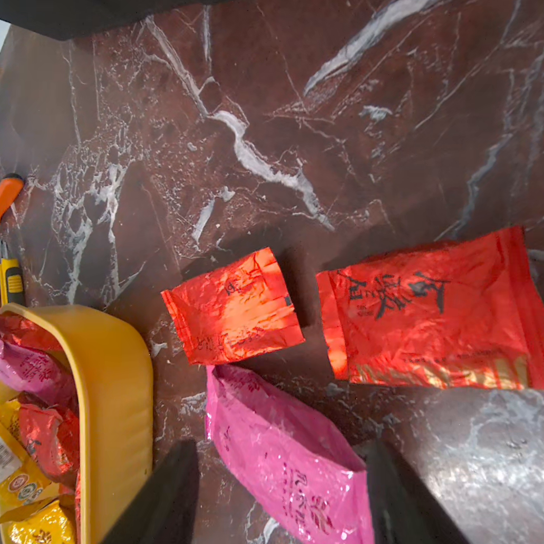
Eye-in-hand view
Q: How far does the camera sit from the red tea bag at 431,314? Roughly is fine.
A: 140mm
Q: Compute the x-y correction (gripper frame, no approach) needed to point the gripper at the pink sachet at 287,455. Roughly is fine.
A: 3mm right, then 70mm down
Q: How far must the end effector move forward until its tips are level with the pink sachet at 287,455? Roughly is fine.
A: 52mm
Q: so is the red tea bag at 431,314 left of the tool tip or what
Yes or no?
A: no
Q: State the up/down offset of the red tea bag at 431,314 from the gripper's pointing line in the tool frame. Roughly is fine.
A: 6mm up
